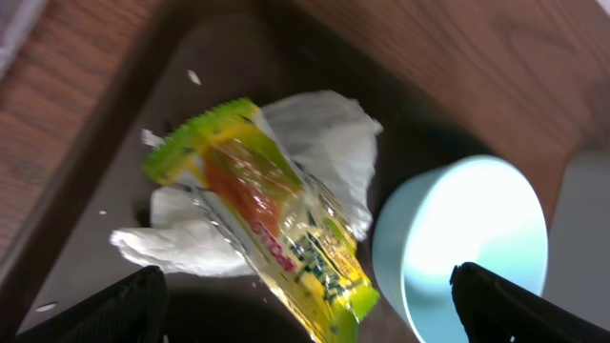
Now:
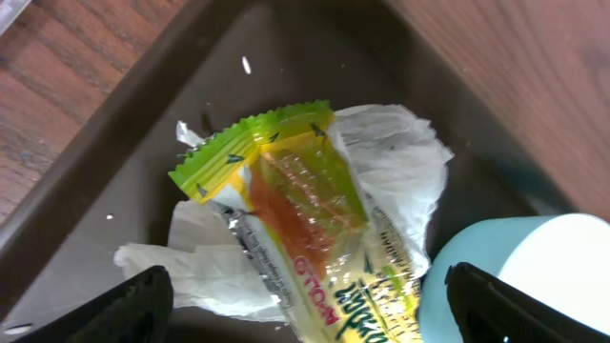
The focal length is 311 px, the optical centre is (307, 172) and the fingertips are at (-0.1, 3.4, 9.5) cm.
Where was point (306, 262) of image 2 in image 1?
[261, 224]
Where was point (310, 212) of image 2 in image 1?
[256, 184]
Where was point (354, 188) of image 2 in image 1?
[285, 161]
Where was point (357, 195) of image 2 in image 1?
[290, 166]
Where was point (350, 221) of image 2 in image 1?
[290, 187]
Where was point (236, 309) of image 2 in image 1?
[213, 268]
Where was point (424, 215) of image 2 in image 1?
[363, 179]
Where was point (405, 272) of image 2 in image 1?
[343, 222]
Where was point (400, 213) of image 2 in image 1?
[342, 179]
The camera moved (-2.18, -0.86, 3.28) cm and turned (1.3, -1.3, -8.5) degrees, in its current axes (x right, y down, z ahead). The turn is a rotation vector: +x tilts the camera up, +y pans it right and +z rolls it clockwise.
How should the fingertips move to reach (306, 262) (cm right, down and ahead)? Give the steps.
Match in image 1: (261, 224)
Lens distortion: small
Without the rotation = (261, 224) rotated by (-1.3, 1.3, 8.5) degrees = (260, 224)
Disparity in x = 260 - 306 = -46 px
Pixels from centre = 260 - 307 = -47 px
Depth = (focal length · move right - pixels from centre · move ahead) / disparity = (311 · (-2.18) - (-47) · 3.28) / (-46) = (-677.98 - (-154.16)) / (-46) = -523.82 / (-46) = 11.4 cm
Right of the camera = (x - centre x) · depth / focal length = (306 - 307) · 11.4 / 311 = 0.0 cm
Down from the camera = (y - centre y) · depth / focal length = (262 - 172) · 11.4 / 311 = 3.3 cm
Offset = (right, down, depth) - fingertips = (0.0, 3.3, 11.4) - (-0.1, 3.4, 9.5) = (0.1, -0.1, 1.9) cm
Between the fingers? no
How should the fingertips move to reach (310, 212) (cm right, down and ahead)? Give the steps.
Match in image 1: (256, 184)
Lens distortion: small
Without the rotation = (256, 184) rotated by (-1.3, 1.3, 8.5) degrees = (261, 184)
Disparity in x = 261 - 310 = -49 px
Pixels from centre = 261 - 307 = -46 px
Depth = (focal length · move right - pixels from centre · move ahead) / disparity = (311 · (-2.18) - (-46) · 3.28) / (-49) = (-677.98 - (-150.88)) / (-49) = -527.1 / (-49) = 10.8 cm
Right of the camera = (x - centre x) · depth / focal length = (310 - 307) · 10.8 / 311 = 0.1 cm
Down from the camera = (y - centre y) · depth / focal length = (212 - 172) · 10.8 / 311 = 1.4 cm
Offset = (right, down, depth) - fingertips = (0.1, 1.4, 10.8) - (-0.1, 3.4, 9.5) = (0.2, -2.0, 1.3) cm
Between the fingers? no
